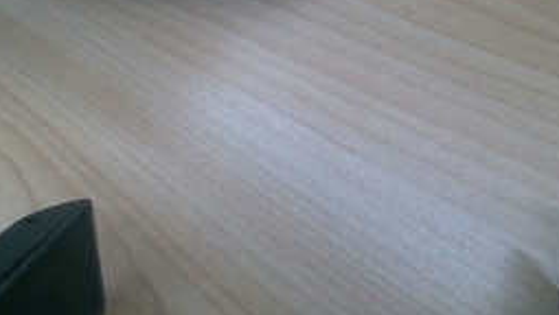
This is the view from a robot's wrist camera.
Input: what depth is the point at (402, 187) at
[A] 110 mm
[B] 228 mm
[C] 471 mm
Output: A
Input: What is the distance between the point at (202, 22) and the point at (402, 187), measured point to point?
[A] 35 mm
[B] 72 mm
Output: B
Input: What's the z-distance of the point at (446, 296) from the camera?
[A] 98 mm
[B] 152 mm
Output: A
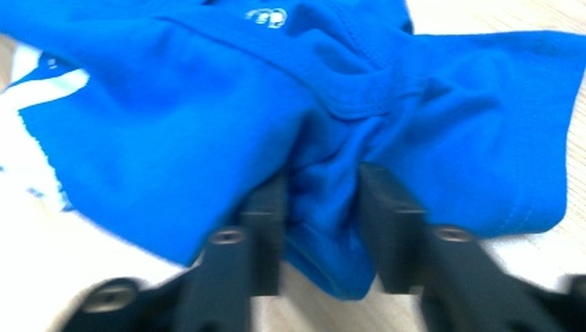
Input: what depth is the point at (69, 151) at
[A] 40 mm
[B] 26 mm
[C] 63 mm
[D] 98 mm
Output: D
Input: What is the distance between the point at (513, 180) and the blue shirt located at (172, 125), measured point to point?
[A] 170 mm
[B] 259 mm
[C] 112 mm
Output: C
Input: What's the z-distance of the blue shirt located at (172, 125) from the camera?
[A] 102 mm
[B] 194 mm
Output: A
